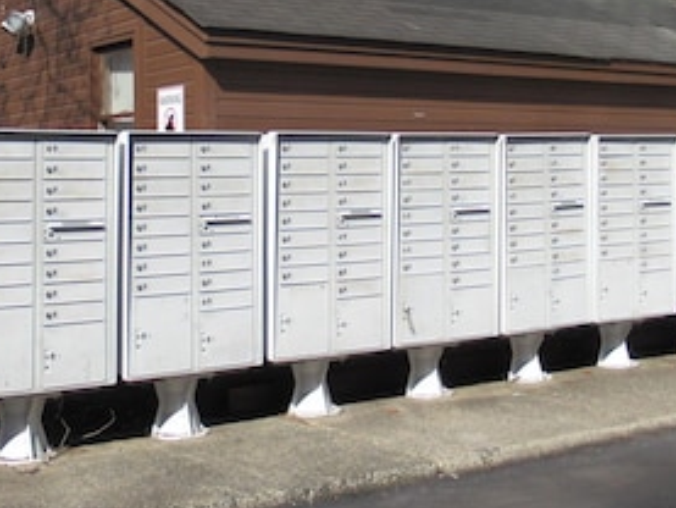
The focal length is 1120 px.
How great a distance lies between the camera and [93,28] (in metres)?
12.3

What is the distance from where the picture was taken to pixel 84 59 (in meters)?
12.6

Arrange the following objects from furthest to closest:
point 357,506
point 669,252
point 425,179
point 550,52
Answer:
point 550,52 → point 669,252 → point 425,179 → point 357,506

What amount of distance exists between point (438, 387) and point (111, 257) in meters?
2.88

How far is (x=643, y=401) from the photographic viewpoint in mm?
8236

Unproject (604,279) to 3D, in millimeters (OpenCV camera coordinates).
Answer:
(2036, 179, 8948)

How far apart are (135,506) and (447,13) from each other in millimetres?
8401

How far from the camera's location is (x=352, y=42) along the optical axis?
10.7 meters

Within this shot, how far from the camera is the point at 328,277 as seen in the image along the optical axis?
726 cm

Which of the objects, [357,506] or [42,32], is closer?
[357,506]

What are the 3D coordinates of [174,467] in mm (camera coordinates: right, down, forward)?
(-898, 1155, 6225)

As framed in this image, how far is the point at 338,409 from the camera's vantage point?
25.1 feet

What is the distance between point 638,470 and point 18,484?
3.46 metres

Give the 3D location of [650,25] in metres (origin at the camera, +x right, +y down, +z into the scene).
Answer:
(4.35, -3.20, 15.87)

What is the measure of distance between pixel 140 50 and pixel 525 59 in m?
4.18

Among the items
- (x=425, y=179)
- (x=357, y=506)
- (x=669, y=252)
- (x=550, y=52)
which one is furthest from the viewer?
(x=550, y=52)

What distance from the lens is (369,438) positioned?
6.99 m

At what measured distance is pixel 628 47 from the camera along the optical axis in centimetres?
1391

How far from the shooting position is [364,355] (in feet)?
26.5

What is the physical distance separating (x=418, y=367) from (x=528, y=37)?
19.3 ft

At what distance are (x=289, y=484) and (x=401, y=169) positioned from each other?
2.50m

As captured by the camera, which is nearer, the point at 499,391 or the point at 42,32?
the point at 499,391

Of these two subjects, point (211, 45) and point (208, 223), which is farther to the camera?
point (211, 45)
